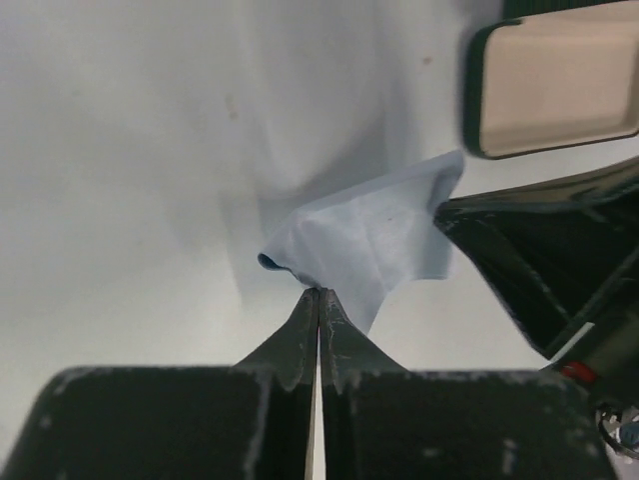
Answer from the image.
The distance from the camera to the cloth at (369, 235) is 0.187 metres.
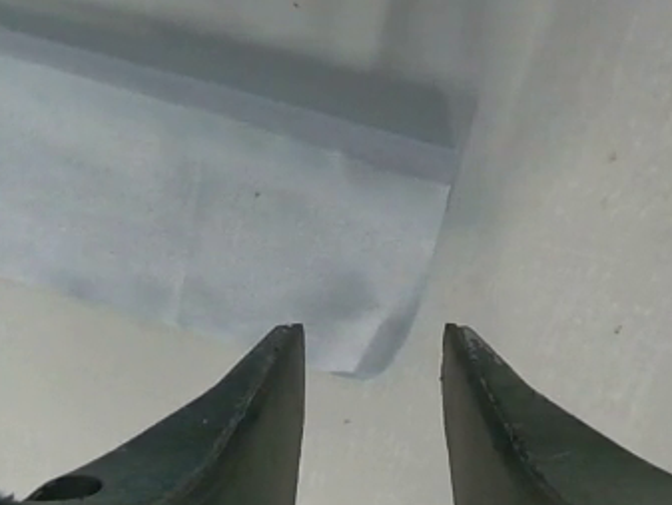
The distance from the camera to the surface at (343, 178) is 0.168 metres.
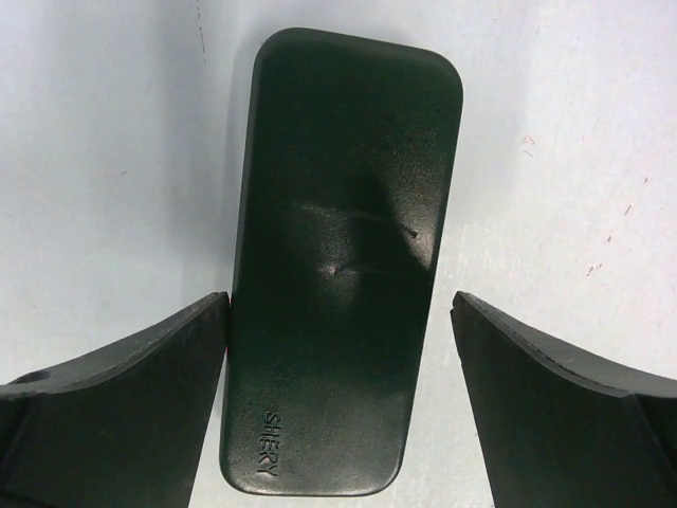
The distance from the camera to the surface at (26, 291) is 0.160 metres.
